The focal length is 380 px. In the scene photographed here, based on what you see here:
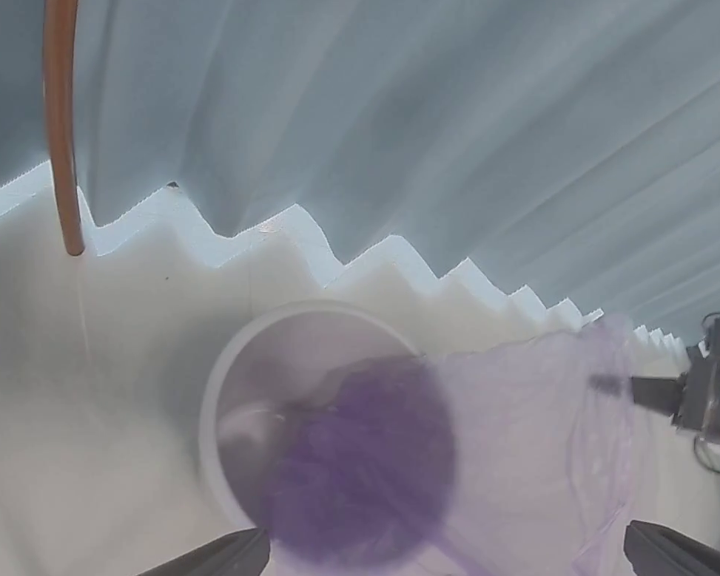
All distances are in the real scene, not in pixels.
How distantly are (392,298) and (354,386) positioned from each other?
36.0 cm

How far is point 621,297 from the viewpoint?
3.156ft

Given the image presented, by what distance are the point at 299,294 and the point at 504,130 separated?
40.6 cm

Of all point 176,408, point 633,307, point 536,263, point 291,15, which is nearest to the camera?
point 291,15

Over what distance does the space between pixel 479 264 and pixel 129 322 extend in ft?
2.10

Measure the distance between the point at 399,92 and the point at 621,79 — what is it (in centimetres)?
30.8

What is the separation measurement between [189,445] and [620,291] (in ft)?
3.52

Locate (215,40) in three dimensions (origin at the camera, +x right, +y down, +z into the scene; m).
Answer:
(-0.168, -0.275, 0.391)

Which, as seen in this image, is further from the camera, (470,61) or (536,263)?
(536,263)

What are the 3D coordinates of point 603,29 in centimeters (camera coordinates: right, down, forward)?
(22.8, -27.4, 30.3)

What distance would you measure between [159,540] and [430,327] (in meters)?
0.59

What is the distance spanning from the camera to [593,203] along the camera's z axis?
62.6 cm

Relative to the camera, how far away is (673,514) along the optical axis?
84.9 cm

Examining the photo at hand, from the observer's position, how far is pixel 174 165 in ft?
1.74

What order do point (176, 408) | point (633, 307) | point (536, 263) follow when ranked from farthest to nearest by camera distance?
point (633, 307), point (536, 263), point (176, 408)

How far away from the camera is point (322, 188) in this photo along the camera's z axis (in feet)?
2.02

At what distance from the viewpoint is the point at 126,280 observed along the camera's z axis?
49.5cm

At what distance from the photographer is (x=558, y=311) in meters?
0.99

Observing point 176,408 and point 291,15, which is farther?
point 176,408

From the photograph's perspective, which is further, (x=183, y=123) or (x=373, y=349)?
(x=183, y=123)

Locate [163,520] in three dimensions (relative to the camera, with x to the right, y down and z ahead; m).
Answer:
(-0.231, 0.247, 0.368)

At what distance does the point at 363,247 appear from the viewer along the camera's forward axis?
0.63 metres

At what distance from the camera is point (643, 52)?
0.39 meters
